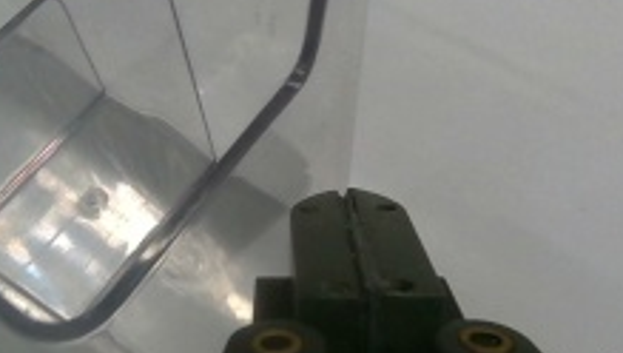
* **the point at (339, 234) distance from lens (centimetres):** 9.7
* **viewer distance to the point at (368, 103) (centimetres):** 18.0
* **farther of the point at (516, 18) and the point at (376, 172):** point at (516, 18)
